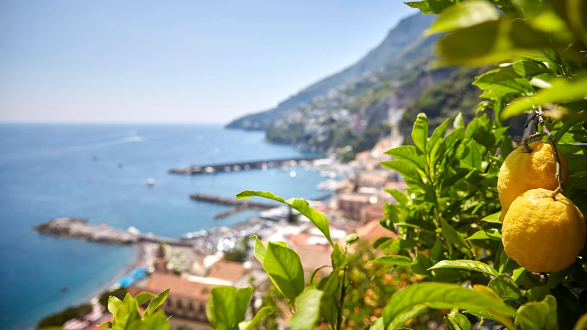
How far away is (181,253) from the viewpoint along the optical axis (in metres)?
18.6

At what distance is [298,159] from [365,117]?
38.1 feet

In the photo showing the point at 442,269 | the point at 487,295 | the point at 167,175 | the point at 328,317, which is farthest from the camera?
the point at 167,175

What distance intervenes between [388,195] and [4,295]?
18192mm

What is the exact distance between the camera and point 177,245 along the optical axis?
19.9 metres

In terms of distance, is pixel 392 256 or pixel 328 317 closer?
pixel 328 317

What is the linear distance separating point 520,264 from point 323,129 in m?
52.3

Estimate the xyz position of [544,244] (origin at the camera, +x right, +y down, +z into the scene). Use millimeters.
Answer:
(253, 80, 328)

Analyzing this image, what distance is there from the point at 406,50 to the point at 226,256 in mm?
72241

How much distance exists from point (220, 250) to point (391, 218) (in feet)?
61.5

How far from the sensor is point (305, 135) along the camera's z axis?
54625 mm

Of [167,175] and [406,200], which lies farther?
[167,175]

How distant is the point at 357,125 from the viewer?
152ft

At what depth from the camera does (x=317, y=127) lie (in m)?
55.7

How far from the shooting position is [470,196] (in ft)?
2.07

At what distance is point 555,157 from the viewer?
0.32 metres

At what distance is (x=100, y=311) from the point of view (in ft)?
42.1

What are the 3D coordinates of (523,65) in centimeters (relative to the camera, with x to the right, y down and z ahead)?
(30, -13, 42)

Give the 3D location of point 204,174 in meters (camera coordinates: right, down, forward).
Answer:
(-10.14, 1.06, 37.22)

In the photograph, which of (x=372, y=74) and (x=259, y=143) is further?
(x=372, y=74)

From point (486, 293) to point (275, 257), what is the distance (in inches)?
6.9

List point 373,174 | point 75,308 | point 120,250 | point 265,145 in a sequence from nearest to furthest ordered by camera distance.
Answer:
1. point 75,308
2. point 120,250
3. point 373,174
4. point 265,145

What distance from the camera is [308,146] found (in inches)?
2058
